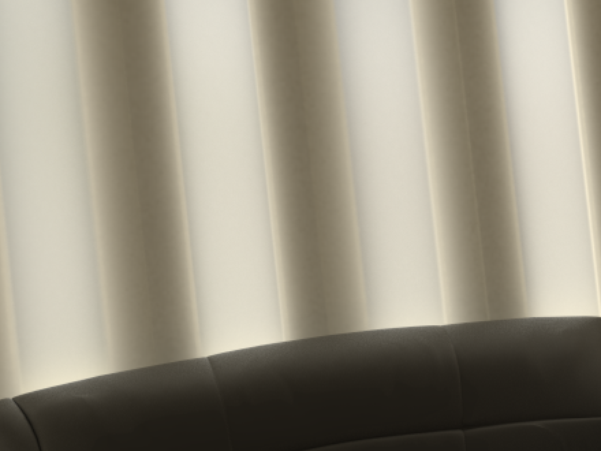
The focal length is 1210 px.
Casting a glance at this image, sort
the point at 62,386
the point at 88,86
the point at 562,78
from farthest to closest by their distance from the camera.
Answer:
the point at 562,78 → the point at 88,86 → the point at 62,386

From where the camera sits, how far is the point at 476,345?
3660 mm

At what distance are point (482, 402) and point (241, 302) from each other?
2.77 ft

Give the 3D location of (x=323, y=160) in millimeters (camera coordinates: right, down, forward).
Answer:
(75, -212, 3957)

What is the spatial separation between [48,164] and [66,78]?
272mm

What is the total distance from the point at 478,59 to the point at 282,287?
3.33 feet

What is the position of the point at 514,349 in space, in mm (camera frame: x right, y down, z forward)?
(651, 377, 3655)

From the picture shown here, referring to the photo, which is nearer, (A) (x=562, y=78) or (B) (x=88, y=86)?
(B) (x=88, y=86)

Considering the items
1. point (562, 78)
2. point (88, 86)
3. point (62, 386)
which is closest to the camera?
point (62, 386)

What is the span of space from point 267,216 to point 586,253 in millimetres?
1111

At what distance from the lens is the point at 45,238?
150 inches

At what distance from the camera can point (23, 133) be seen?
3804 mm

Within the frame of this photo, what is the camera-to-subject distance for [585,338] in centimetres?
375

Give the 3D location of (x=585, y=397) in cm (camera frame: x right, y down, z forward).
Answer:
(87, 52, 364)

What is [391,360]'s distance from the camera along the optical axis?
11.8 ft

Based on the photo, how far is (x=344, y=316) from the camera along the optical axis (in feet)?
13.0

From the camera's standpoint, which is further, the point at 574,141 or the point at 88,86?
the point at 574,141

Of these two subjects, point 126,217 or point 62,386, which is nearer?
point 62,386

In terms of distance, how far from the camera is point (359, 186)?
3973 mm

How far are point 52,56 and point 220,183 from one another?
644mm

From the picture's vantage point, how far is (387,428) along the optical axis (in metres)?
3.53

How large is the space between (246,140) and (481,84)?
2.69 feet

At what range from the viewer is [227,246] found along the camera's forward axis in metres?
3.90
